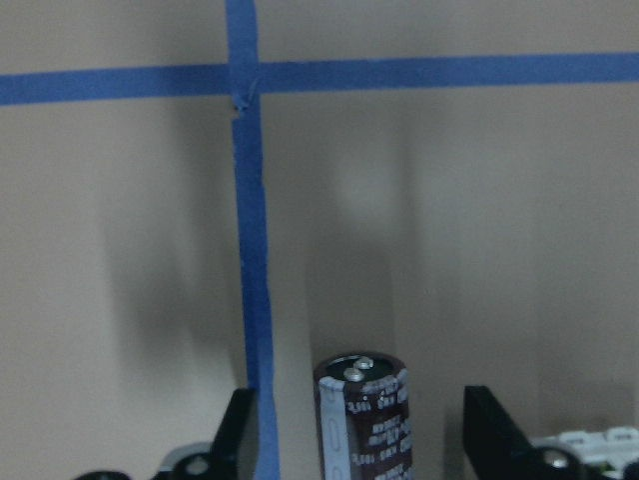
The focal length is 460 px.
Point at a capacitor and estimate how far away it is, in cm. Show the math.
Position in the image: (360, 385)
Opposite edges: (317, 421), (408, 414)
Span in the image = sqrt((408 - 317)**2 + (421 - 414)**2) = 91 px
Actual span ~ 2.8 cm
Distance = focal length * actual span / span in the image = 460 * 2.8 / 91 = 14.2 cm
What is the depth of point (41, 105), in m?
0.153
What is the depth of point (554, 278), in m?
0.163
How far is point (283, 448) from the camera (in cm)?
16.8
